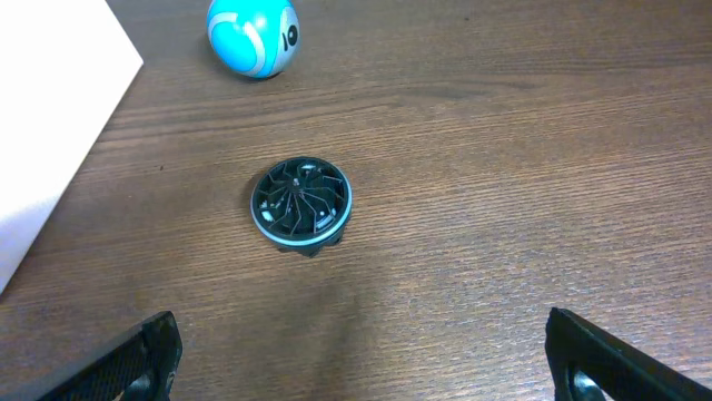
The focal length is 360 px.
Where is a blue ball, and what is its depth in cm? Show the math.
Position in the image: (253, 26)
Opposite edges: (209, 38), (300, 38)
Apparent span = 300 − 209 = 91 px
True span ≈ 5.9 cm
Depth = focal length × true span / apparent span = 360 × 5.9 / 91 = 23.3 cm
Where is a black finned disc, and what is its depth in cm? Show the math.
Position in the image: (300, 206)
Opposite edges: (252, 200), (351, 204)
Apparent span = √((351 − 252)² + (204 − 200)²) = 99 px
True span ≈ 5.2 cm
Depth = focal length × true span / apparent span = 360 × 5.2 / 99 = 18.9 cm
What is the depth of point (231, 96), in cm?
25.6
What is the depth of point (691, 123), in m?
0.236
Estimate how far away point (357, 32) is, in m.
0.289
